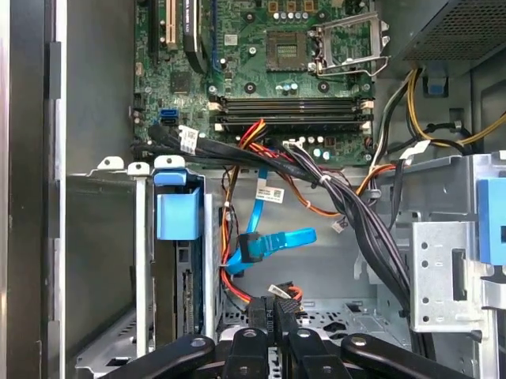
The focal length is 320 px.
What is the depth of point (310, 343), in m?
0.108
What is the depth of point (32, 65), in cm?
16.5
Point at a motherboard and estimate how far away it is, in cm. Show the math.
Pixel: (224, 65)
Edges: (135, 75), (373, 84)
Size in the image = √((373 − 135)² + (84 − 75)²) = 238 px
True size ≈ 24.5 cm
Depth = focal length × true size ÷ size in the image = 320 × 24.5 ÷ 238 = 32.9 cm
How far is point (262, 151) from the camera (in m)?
0.270
